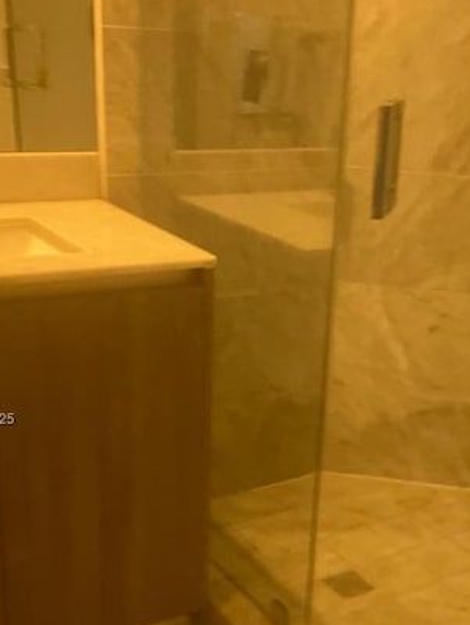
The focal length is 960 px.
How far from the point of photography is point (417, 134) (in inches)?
94.4

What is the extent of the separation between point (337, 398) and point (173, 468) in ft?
2.73

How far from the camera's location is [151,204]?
2203mm

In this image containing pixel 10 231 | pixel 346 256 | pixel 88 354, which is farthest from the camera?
pixel 346 256

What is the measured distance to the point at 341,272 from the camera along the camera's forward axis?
2489 mm

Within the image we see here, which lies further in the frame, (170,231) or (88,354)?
(170,231)

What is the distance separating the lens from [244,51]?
222 centimetres

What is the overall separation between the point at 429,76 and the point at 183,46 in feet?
2.00

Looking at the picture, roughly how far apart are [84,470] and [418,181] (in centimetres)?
118

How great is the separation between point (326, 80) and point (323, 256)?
0.38 metres

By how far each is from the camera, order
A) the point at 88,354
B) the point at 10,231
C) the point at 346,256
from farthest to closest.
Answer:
the point at 346,256, the point at 10,231, the point at 88,354

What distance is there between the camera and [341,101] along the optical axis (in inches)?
87.7

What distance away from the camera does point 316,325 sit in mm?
2247

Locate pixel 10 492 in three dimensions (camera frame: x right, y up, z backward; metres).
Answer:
(-0.39, -0.31, -1.68)

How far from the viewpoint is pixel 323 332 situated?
227cm

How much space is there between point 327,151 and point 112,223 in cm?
52

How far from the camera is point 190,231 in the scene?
86.0 inches

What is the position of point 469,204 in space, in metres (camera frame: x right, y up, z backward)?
(0.59, 0.27, -2.43)

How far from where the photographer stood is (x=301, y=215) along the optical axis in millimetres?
2203

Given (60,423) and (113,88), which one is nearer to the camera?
(60,423)

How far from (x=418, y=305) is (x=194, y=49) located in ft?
2.81

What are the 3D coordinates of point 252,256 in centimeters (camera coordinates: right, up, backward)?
(4, 12, -221)

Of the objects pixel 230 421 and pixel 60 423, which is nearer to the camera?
pixel 60 423
